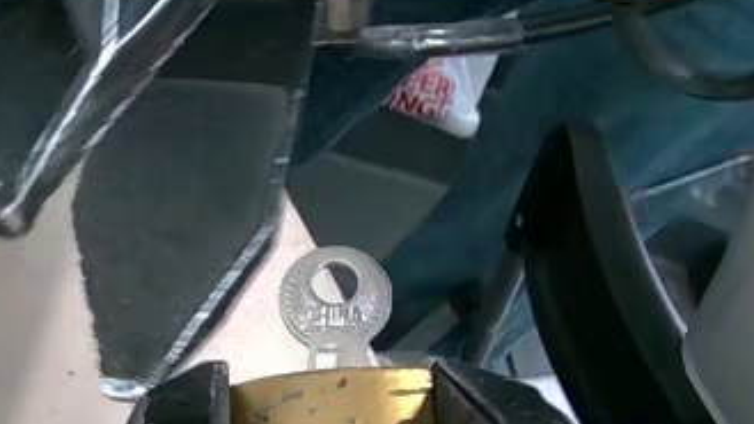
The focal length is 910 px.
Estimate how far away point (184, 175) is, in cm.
10.5
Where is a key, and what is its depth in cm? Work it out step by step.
Pixel: (340, 310)
Edges: (280, 308), (390, 308)
Size in pixels = 390 - 280 = 110 px
Physical size ~ 1.3 cm
Depth = focal length * physical size / size in pixels = 910 * 1.3 / 110 = 10.8 cm
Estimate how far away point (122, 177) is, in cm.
10.5
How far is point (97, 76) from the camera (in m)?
0.074
